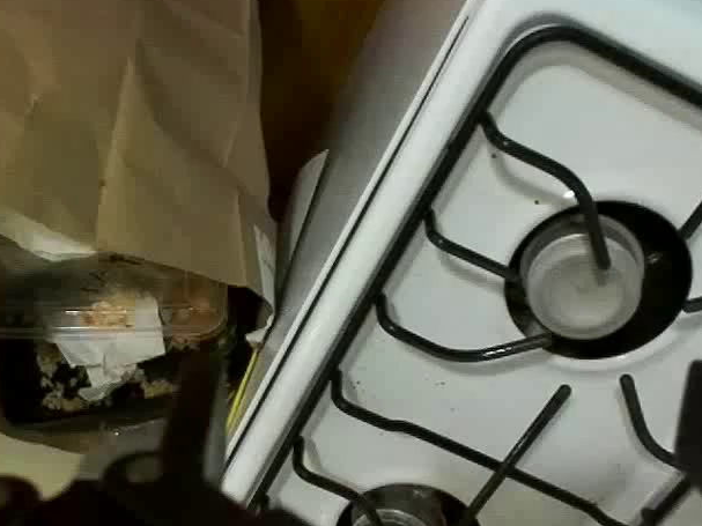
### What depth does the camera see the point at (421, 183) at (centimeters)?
About 44.3 cm.

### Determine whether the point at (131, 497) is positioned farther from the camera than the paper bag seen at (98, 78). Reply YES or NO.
NO.

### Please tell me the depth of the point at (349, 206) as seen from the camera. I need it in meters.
About 0.489 m.

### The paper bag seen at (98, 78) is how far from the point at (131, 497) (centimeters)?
About 53.5 cm.

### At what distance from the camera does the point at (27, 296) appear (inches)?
About 28.2 in.

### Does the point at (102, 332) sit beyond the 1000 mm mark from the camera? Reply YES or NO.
NO.

